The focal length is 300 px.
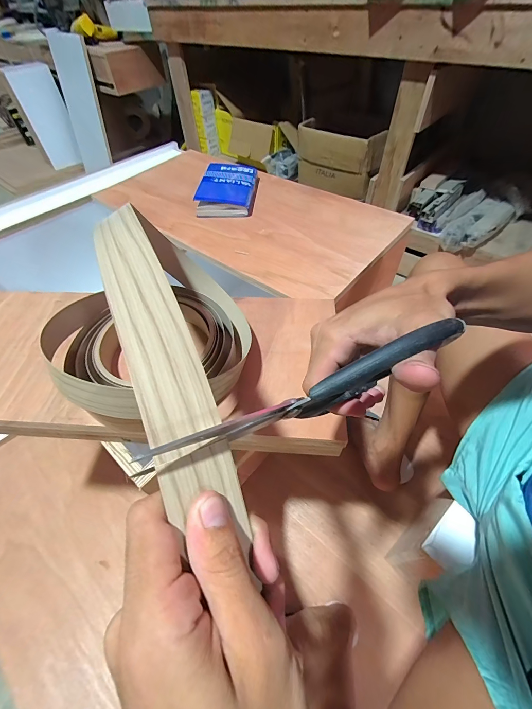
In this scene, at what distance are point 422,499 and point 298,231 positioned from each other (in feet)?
2.282

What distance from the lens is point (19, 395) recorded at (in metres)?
0.410

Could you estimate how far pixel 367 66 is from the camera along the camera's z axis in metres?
1.045

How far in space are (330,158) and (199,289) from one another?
1.146 meters

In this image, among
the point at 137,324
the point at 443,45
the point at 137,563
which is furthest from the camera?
the point at 443,45

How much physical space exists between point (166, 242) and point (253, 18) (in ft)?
4.659

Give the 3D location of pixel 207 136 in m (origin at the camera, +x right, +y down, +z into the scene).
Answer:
(-0.355, -1.314, 1.809)

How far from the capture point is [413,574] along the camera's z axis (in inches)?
22.40

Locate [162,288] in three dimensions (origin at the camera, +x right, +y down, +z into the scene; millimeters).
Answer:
(-67, -43, 195)

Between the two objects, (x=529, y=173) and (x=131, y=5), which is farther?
(x=131, y=5)

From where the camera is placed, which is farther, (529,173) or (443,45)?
(529,173)

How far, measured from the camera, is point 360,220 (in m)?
0.709

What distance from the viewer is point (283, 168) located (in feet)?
4.801

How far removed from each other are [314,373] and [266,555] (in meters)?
0.125

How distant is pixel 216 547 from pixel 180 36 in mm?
2164

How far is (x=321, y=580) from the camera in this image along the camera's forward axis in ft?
2.053

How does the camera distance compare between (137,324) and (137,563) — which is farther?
(137,324)

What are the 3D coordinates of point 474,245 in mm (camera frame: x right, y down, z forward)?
(746, -391, 1073)

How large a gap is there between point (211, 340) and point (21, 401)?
0.886 feet

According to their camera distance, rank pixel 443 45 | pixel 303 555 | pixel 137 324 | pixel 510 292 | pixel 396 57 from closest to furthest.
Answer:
pixel 137 324
pixel 510 292
pixel 303 555
pixel 443 45
pixel 396 57

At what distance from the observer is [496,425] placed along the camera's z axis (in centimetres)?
44.6

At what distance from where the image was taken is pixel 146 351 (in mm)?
167

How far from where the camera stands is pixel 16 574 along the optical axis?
655mm
